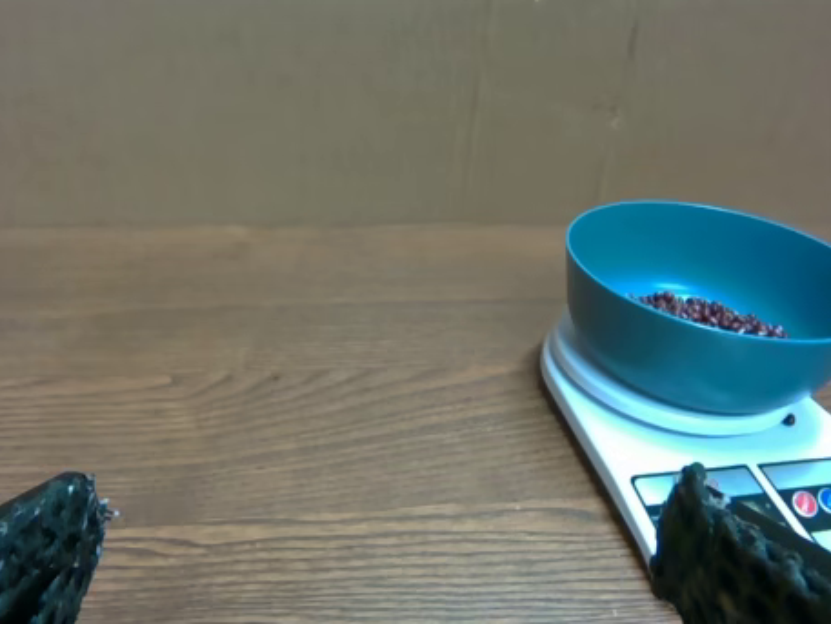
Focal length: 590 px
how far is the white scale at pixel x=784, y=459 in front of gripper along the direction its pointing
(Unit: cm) Ignoring sideways offset, the white scale at pixel x=784, y=459 is ahead of the fingertips along the tool axis by 17.1cm.
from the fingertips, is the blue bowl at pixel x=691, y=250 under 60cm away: Yes.
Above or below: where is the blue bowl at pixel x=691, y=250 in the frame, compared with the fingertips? The blue bowl at pixel x=691, y=250 appears above the fingertips in the frame.
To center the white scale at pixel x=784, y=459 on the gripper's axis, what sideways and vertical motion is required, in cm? The alignment correction needed for the white scale at pixel x=784, y=459 in gripper coordinates is 21.0cm to the right and 14.2cm down.
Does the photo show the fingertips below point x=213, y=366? Yes.
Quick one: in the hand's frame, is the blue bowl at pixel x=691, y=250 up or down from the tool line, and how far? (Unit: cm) The up/down offset of the blue bowl at pixel x=691, y=250 from the tool axis, in the end effector's frame, is 7.8cm down.
